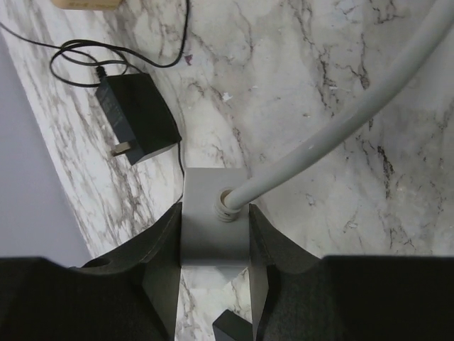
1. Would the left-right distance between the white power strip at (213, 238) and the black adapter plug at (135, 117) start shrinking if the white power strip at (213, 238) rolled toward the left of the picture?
yes
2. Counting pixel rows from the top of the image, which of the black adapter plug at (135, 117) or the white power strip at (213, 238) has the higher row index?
the white power strip
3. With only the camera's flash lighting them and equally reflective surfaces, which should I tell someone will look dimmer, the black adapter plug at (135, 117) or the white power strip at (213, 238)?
the black adapter plug
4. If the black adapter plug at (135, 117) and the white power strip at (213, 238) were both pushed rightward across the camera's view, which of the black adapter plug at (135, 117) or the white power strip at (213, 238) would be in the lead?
the white power strip
